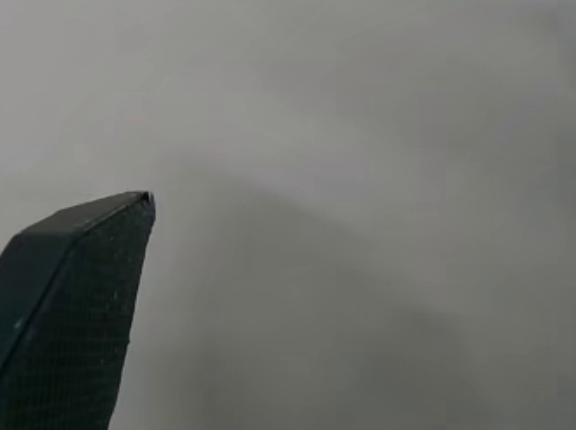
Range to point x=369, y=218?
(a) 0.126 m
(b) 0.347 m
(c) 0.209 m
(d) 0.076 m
(a)

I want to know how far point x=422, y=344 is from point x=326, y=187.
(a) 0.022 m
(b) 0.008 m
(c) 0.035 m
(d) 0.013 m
(c)

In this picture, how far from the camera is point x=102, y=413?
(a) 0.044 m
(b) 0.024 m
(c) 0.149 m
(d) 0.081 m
(d)

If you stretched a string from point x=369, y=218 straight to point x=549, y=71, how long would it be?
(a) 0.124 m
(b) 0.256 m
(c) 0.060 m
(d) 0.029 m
(c)

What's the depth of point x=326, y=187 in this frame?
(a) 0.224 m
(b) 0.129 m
(b)

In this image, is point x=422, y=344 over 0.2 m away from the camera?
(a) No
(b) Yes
(a)

